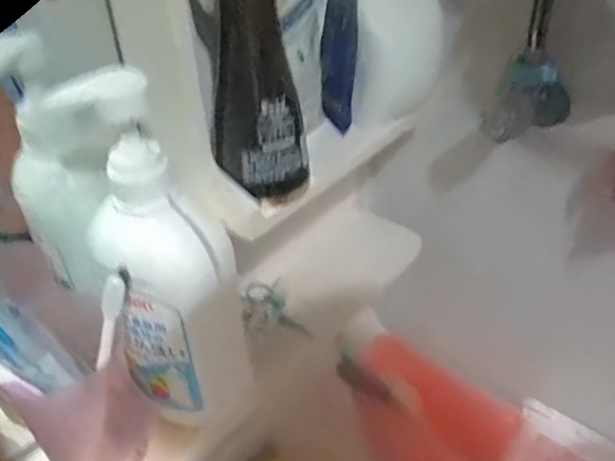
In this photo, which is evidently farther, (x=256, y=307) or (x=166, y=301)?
(x=256, y=307)

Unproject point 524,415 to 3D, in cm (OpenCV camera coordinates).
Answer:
(21.9, 18.8, 60.7)

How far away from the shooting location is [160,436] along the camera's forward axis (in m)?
0.432

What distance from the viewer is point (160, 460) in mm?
426

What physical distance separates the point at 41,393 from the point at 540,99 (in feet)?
1.415

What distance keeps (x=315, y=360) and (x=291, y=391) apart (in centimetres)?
4.5

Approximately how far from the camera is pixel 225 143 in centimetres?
37.1

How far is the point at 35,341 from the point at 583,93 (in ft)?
1.391

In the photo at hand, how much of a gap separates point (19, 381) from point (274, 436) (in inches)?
14.37

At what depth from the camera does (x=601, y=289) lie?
0.565 metres

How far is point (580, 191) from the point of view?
0.516 metres

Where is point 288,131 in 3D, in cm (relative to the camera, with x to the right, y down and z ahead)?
(-1.2, -6.1, 36.6)

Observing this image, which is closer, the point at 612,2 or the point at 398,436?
the point at 612,2

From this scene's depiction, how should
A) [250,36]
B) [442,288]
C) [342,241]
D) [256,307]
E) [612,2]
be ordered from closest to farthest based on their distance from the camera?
1. [250,36]
2. [612,2]
3. [256,307]
4. [342,241]
5. [442,288]

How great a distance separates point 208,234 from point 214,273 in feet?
0.081

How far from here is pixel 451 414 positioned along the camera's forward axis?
2.065 ft

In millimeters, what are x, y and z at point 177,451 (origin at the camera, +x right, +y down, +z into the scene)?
(-93, 159, 433)

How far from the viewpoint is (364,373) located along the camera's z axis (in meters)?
0.630

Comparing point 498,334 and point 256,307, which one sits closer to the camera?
point 256,307

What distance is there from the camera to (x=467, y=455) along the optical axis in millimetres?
617

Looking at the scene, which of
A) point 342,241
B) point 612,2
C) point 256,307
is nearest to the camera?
point 612,2

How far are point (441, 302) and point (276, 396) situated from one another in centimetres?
22.4

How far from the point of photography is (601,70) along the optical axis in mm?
436
